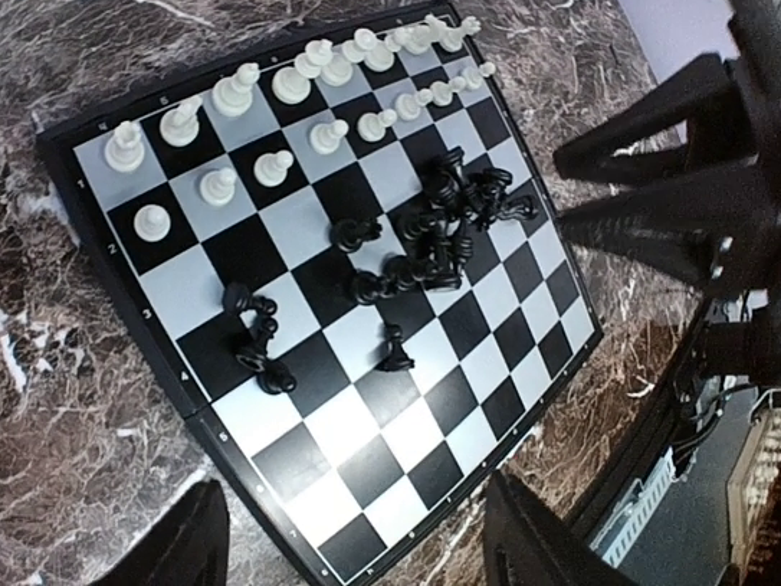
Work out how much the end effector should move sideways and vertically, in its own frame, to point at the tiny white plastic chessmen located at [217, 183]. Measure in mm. left by 58 millimetres; up by 26 millimetres
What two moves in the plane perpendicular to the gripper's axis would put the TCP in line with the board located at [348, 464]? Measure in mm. left by 1 millimetre; down by 110 millimetres
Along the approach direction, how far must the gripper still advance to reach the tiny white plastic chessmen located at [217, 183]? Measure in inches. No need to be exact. approximately 5 inches
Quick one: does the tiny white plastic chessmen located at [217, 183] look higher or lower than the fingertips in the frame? higher
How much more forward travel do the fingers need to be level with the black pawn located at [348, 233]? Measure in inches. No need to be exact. approximately 6 inches
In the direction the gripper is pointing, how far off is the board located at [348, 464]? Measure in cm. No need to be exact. approximately 10 centimetres
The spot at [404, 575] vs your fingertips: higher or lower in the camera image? lower
